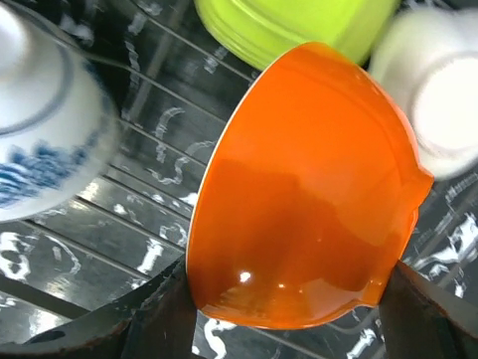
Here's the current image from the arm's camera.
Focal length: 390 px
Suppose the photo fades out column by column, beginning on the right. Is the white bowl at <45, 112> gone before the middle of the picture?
no
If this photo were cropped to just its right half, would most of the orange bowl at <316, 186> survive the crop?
yes
